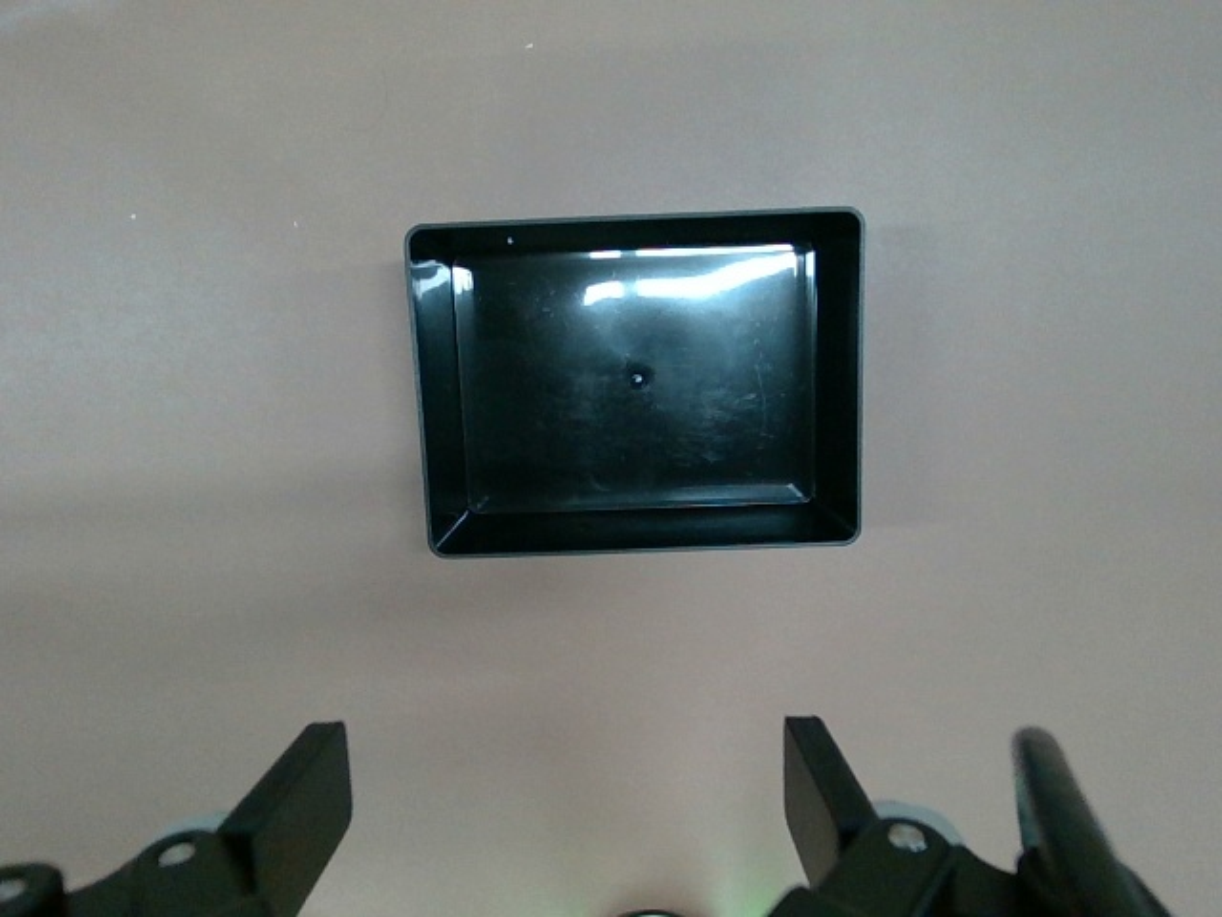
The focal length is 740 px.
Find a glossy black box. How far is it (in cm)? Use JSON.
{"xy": [638, 383], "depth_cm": 63.1}
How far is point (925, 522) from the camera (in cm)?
64.4
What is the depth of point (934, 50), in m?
0.580
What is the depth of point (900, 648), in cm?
66.3
